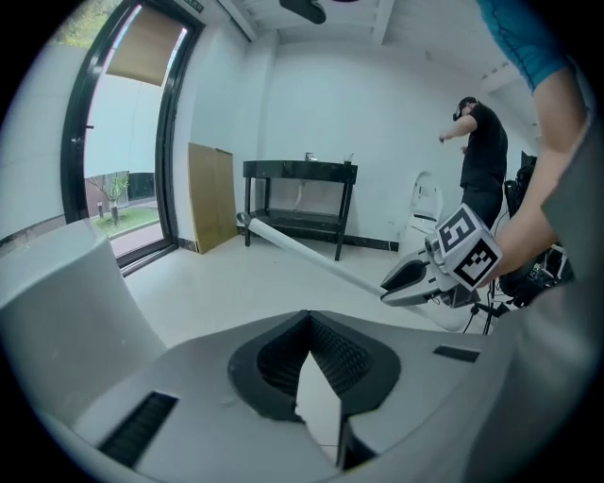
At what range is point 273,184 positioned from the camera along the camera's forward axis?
1.699m

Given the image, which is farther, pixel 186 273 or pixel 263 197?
pixel 263 197

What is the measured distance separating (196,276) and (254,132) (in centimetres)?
156.6

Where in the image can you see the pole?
[303, 250]

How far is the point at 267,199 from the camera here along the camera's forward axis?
1.757 metres

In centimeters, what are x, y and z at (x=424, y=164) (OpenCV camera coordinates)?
(141.4, -88.6, 127.6)

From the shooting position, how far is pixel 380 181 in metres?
1.470

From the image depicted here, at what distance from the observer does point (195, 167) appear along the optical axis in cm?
100.6

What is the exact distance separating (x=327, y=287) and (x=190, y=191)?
4.568 feet

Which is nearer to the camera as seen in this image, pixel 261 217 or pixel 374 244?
pixel 261 217

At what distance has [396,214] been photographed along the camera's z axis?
1554 millimetres

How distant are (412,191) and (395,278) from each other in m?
1.621

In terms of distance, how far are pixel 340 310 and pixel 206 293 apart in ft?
2.745

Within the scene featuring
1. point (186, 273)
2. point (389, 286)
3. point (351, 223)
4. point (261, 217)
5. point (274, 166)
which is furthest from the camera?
point (351, 223)

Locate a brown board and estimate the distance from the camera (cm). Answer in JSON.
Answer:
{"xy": [209, 193], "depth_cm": 124.1}

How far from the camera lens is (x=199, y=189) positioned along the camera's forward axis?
1.101m

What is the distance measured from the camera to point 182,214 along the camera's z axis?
44.08 inches

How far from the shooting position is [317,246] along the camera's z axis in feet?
5.462

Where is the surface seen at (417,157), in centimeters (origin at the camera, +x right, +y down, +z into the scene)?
(132.0, -96.4, 126.9)
